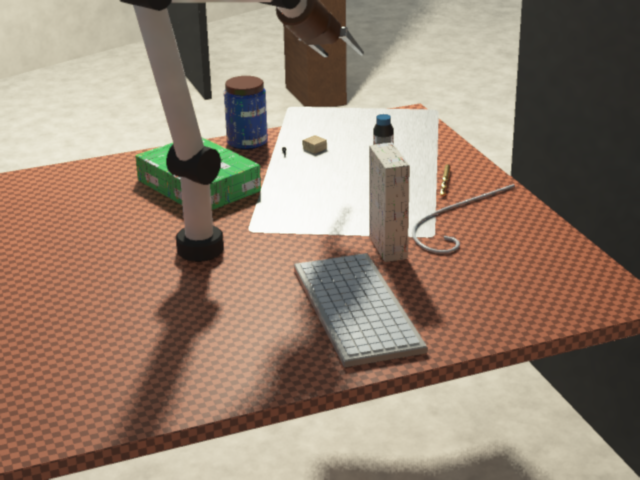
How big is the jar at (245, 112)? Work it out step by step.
Real size: about 14.9 cm
Endpoints: (243, 76), (248, 149)
Size in pixels = sqrt((248 - 243)^2 + (149 - 76)^2) = 73 px
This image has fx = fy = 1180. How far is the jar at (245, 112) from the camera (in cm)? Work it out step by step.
Depth = focal length * real size / size in pixels = 1180 * 14.9 / 73 = 240.8 cm
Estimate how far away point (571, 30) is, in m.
2.460
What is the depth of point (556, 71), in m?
2.547
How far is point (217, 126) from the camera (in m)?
4.272
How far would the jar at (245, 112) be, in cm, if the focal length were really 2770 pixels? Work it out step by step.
Depth = focal length * real size / size in pixels = 2770 * 14.9 / 73 = 565.4 cm
